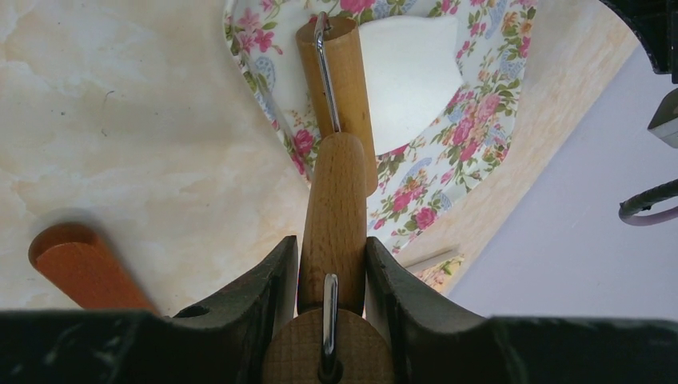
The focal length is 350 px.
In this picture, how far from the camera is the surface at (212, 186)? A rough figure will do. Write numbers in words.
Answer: Eight inches
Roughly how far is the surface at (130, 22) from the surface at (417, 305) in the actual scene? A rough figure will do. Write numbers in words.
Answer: Six inches
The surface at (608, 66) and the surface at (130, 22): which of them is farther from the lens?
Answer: The surface at (608, 66)
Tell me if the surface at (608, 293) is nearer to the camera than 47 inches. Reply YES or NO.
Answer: YES
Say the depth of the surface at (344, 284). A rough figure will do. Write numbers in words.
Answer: Four inches
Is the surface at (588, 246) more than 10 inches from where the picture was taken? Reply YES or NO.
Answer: YES
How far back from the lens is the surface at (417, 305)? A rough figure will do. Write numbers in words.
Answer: Three inches
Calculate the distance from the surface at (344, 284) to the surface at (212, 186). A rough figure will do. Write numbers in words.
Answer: Five inches
